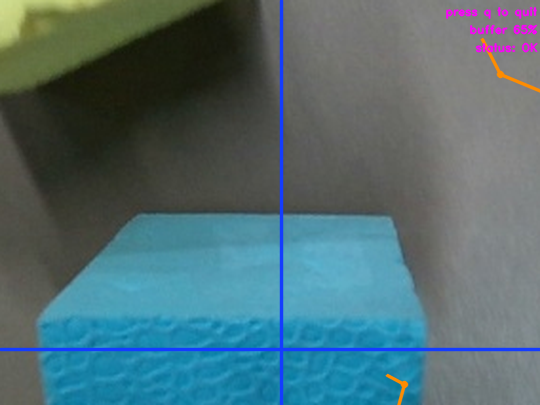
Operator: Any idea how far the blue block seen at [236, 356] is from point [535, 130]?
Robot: around 0.093 metres
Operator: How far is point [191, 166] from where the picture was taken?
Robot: around 0.173 metres
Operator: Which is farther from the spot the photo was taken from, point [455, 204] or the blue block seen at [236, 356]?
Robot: point [455, 204]
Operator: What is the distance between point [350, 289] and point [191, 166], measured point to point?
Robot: around 0.065 metres
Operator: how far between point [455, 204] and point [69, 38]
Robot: around 0.093 metres
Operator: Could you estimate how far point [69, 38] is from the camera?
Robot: around 0.127 metres
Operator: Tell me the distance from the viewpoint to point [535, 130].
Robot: around 0.165 metres
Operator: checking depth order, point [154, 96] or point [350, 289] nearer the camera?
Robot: point [350, 289]
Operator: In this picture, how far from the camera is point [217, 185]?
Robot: around 0.174 metres
